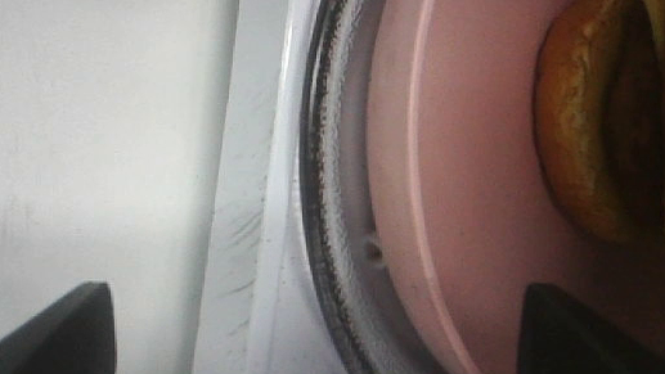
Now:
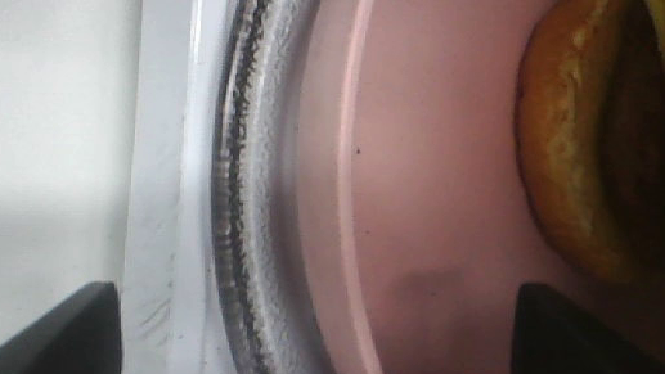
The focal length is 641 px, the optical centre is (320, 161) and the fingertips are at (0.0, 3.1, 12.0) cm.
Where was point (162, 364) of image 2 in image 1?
[253, 262]
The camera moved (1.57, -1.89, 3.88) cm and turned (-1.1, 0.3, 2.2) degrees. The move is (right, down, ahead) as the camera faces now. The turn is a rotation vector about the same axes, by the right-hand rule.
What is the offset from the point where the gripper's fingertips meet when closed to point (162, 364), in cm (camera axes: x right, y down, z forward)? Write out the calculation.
In image 1: (253, 262)
Lens distortion: small
With the camera's turn undone = (253, 262) rotated by (1.1, -0.3, -2.2) degrees = (253, 252)
Parallax in y = 252 - 364 = -112 px
Pixels from centre = 252 - 161 = 91 px
Depth = (focal length * move down - pixels from centre * move ahead) / parallax = (641 * (-1.89) - 91 * 3.88) / (-112) = (-1211.49 - 353.08) / (-112) = -1564.57 / (-112) = 14.0 cm
Right of the camera = (x - centre x) * depth / focal length = (162 - 320) * 14.0 / 641 = -3.5 cm
Down from the camera = (y - centre y) * depth / focal length = (364 - 161) * 14.0 / 641 = 4.4 cm
Offset = (right, down, depth) - fingertips = (-3.5, 4.4, 14.0) - (0.0, 3.1, 12.0) = (-3.5, 1.3, 2.0) cm
Is that point where the fingertips would close? no
